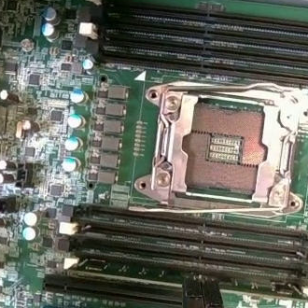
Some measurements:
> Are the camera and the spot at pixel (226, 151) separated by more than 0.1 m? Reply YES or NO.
YES
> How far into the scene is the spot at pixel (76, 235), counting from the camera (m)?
around 0.219 m
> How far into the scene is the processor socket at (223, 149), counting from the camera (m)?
around 0.222 m
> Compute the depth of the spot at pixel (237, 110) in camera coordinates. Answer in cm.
around 22.2 cm
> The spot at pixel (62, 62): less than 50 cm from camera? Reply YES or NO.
YES
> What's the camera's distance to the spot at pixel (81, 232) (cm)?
around 22.0 cm
